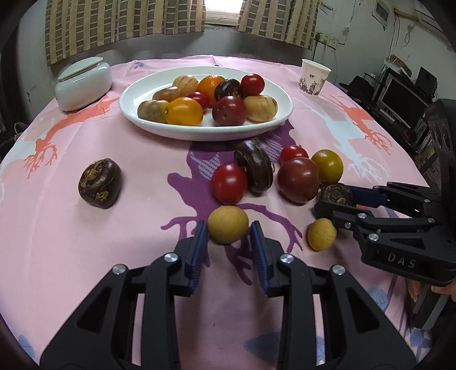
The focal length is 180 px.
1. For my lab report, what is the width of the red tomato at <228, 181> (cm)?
2.8
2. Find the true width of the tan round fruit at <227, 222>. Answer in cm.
2.8
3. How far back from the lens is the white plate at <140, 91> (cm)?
23.1
